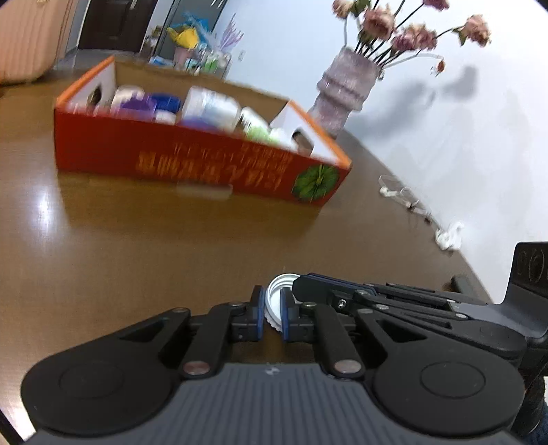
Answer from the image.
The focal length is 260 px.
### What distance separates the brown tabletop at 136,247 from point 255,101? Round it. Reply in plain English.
In the real scene, the brown tabletop at 136,247 and point 255,101 are separated by 35 centimeters, point to point.

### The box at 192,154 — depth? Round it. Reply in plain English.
The depth of the box at 192,154 is 23 centimeters.

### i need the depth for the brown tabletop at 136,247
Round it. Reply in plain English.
Measured from the camera, the brown tabletop at 136,247 is 18 centimeters away.

